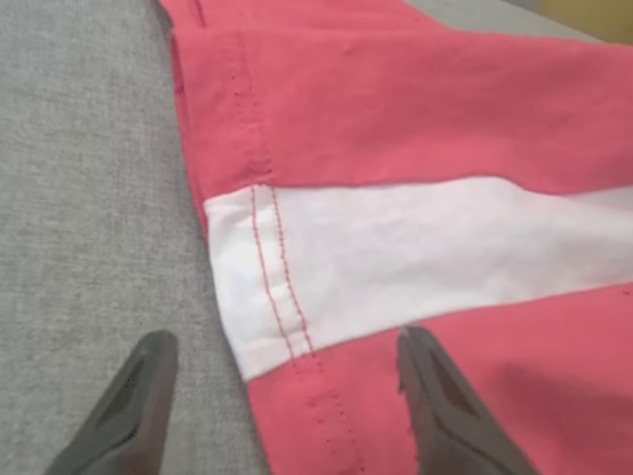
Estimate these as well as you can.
Query: Estimate depth: the spot at pixel 337,202. Report lengths in centimeters. Answer in a sentence.
Result: The camera depth at the spot at pixel 337,202 is 14.0 centimeters.
Query: Say the depth of the spot at pixel 194,58. Report lengths in centimeters. Answer in a sentence.
Result: The camera sees the spot at pixel 194,58 at a depth of 14.1 centimeters.
Query: Guess how far the spot at pixel 609,157 is from the lens. Report lengths in centimeters. Tell me briefly.
Result: The spot at pixel 609,157 sits 17.2 centimeters from the camera.
Query: Quick one: depth of the spot at pixel 175,452 in centimeters? Answer in a sentence.
Result: From the lens, the spot at pixel 175,452 is about 10.7 centimeters away.
Query: What's the depth of the spot at pixel 287,42 in this frame in centimeters? Answer in a sentence.
Result: From where the picture was taken, the spot at pixel 287,42 is about 15.0 centimeters away.
Query: Tell me the distance between the spot at pixel 337,202 and the spot at pixel 105,459. Report lengths in centimeters. Answer in a sentence.
Result: distance from the spot at pixel 337,202 to the spot at pixel 105,459 is roughly 8.5 centimeters
Query: distance between the spot at pixel 152,168 and the spot at pixel 175,452 in centimeters? Answer in a sentence.
Result: The spot at pixel 152,168 and the spot at pixel 175,452 are 7.4 centimeters apart.
Query: camera to the spot at pixel 152,168 distance pls
Report lengths in centimeters. Answer in a sentence.
Result: From the lens, the spot at pixel 152,168 is about 14.7 centimeters away.
